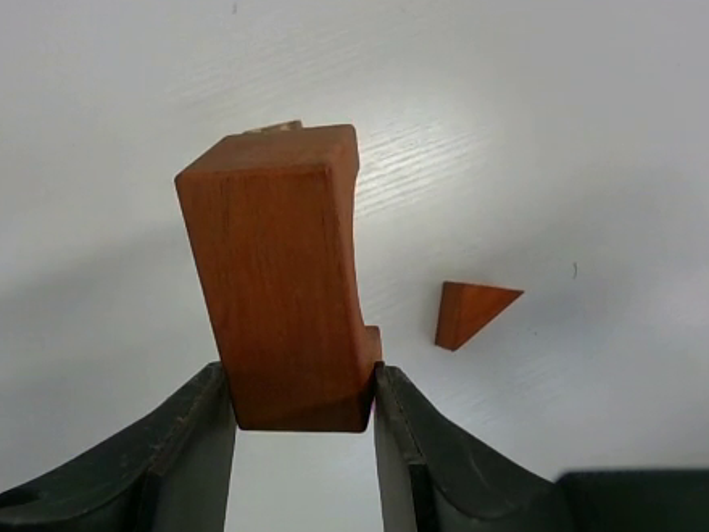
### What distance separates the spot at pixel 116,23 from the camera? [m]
approximately 0.346 metres

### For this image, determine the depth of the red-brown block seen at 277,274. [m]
approximately 0.120 metres

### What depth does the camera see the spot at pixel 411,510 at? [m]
approximately 0.081 metres

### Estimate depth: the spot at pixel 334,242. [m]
approximately 0.117 metres

